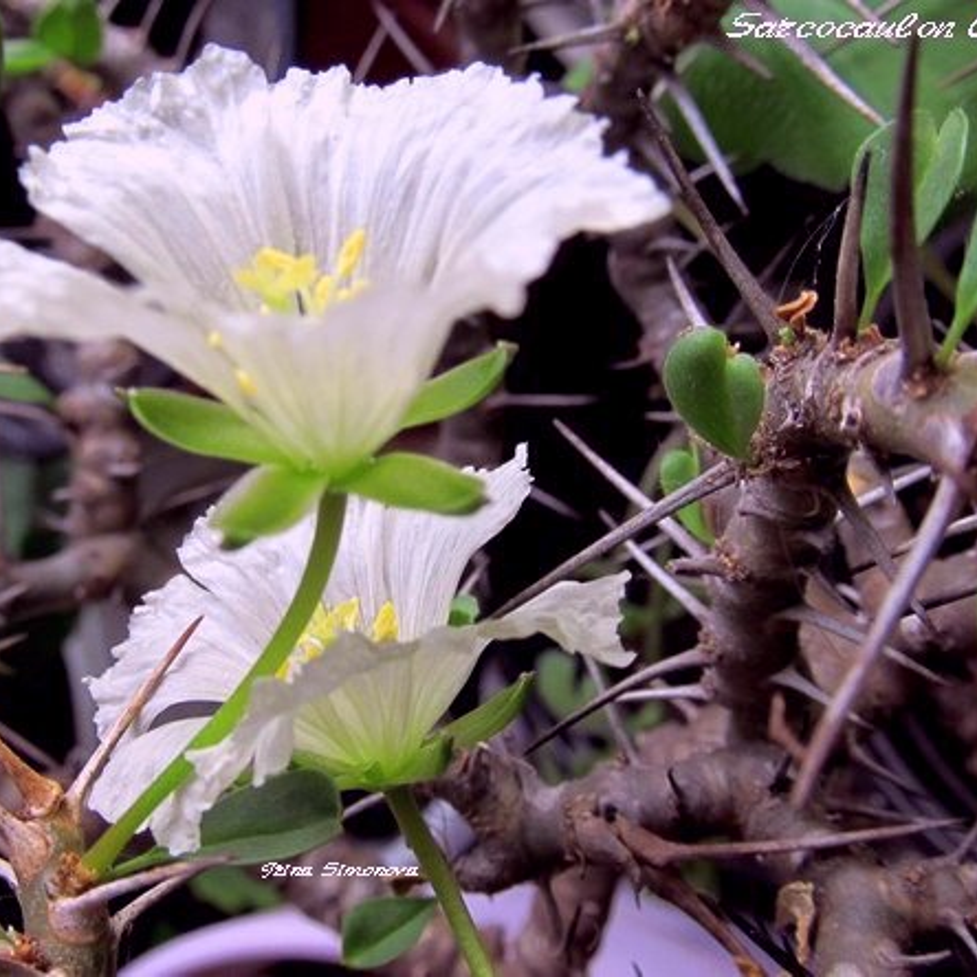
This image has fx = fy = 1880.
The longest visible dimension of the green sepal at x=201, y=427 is 0.4 inches.
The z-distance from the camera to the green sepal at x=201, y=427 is 4.8 inches.
